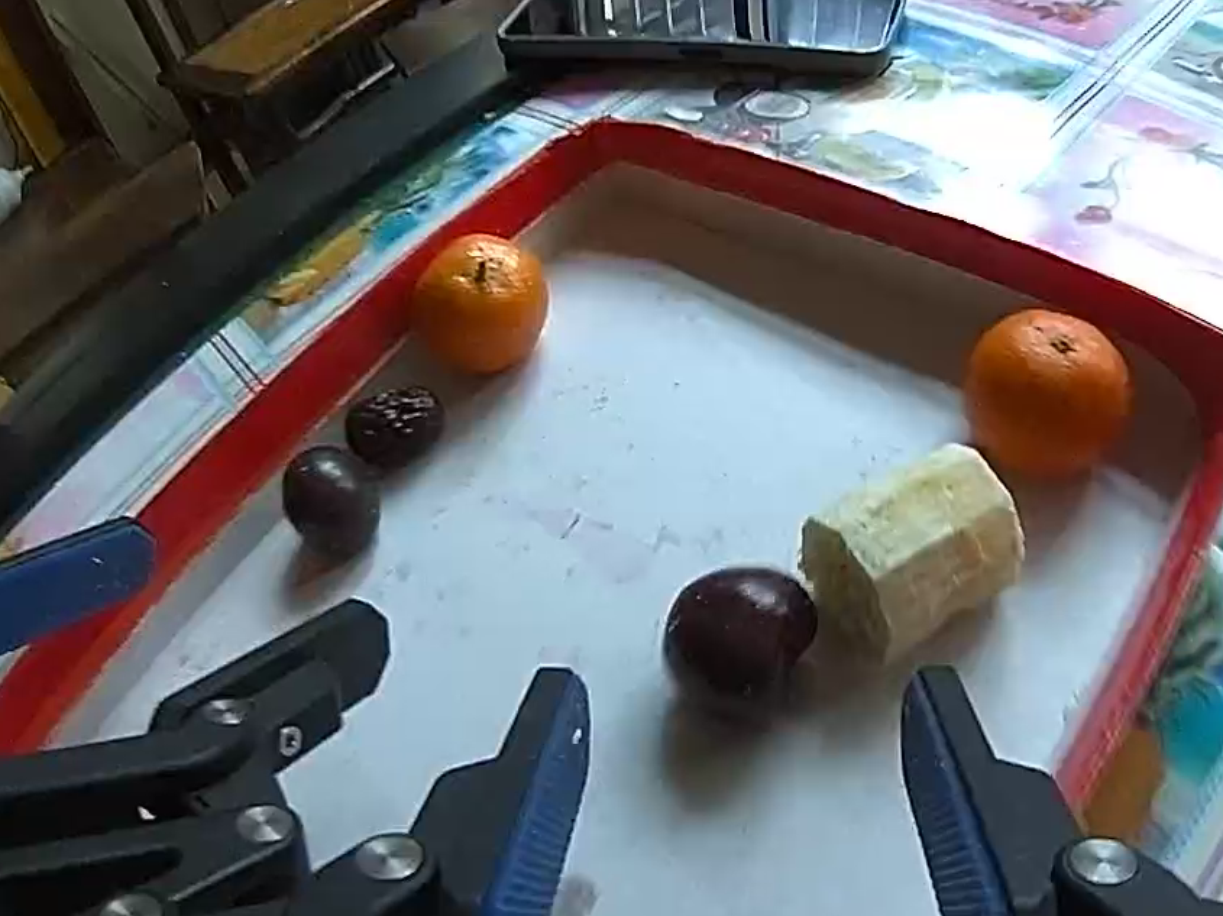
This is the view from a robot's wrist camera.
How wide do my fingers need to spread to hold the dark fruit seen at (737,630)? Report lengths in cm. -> approximately 2.5 cm
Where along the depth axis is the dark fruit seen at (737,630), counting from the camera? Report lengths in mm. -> approximately 159 mm
